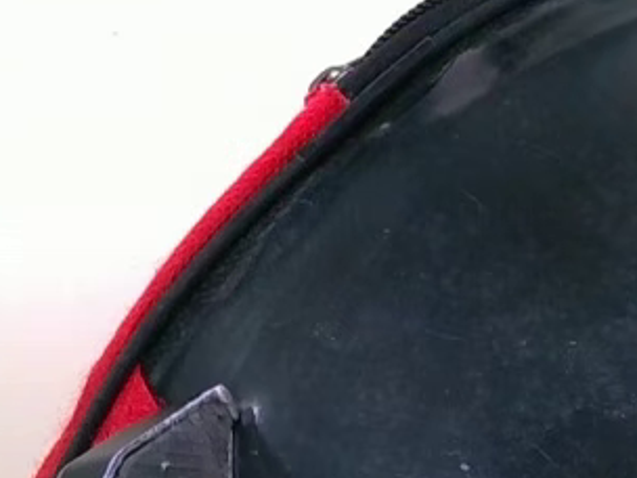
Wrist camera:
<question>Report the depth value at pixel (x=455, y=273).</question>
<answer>Around 11.1 cm</answer>
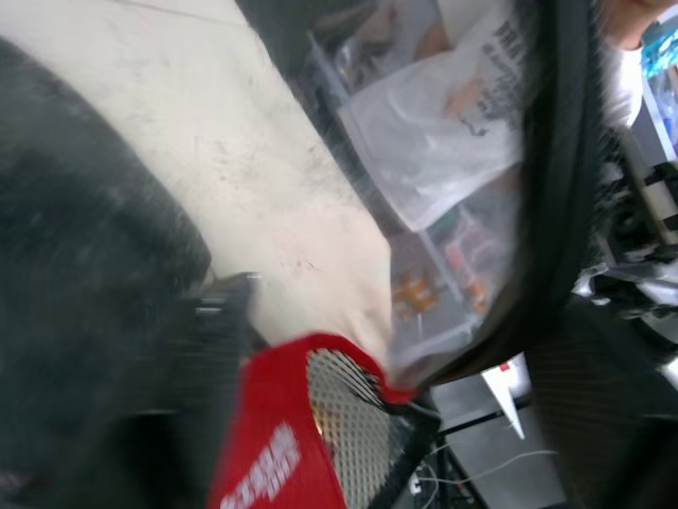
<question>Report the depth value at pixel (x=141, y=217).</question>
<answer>Around 21.2 cm</answer>
